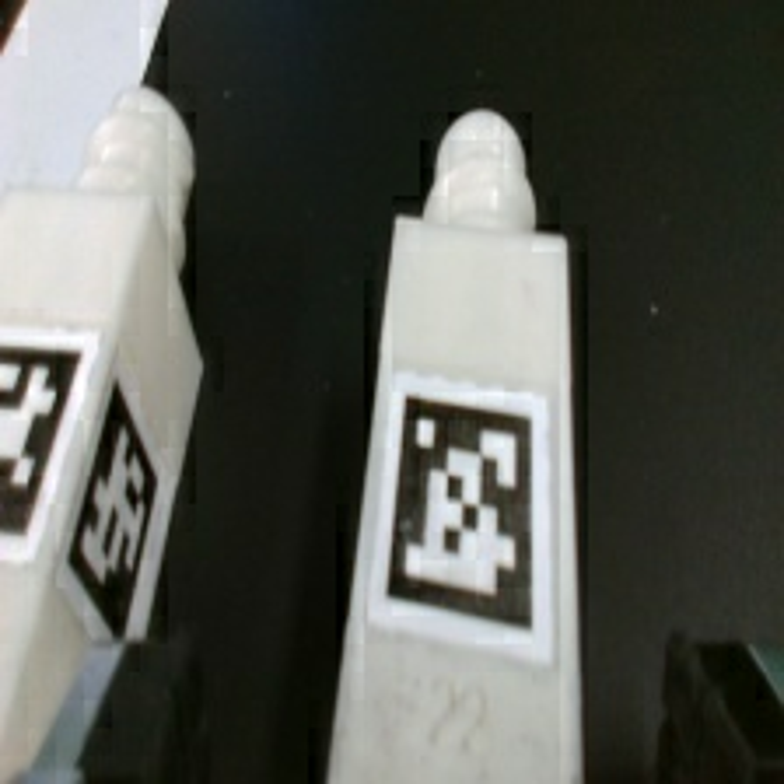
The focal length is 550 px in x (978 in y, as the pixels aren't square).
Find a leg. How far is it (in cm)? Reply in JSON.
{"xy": [474, 316], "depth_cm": 8.9}
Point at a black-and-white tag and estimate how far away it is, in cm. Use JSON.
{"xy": [467, 498], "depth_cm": 7.8}
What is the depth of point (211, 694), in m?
0.10
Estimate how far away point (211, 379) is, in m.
0.12
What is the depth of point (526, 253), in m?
0.09
